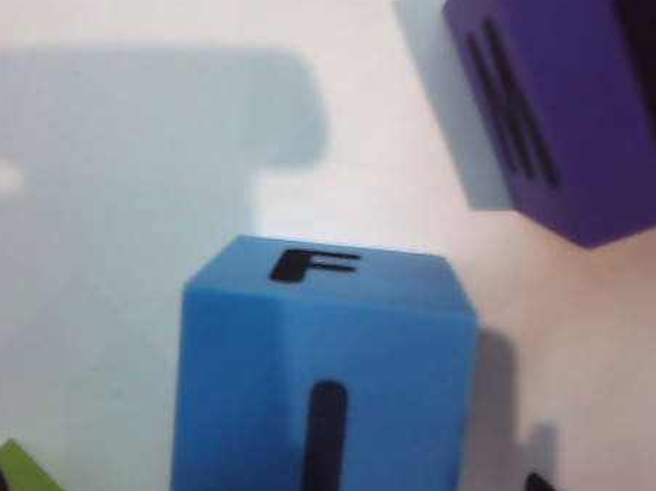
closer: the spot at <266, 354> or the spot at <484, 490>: The spot at <266, 354>.
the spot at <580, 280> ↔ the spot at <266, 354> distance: 8.4 centimetres.
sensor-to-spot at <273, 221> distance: 15.8 centimetres.
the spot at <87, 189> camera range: 15.9 centimetres.
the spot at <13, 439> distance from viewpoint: 17.2 centimetres.
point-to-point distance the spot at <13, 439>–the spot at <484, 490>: 12.2 centimetres.
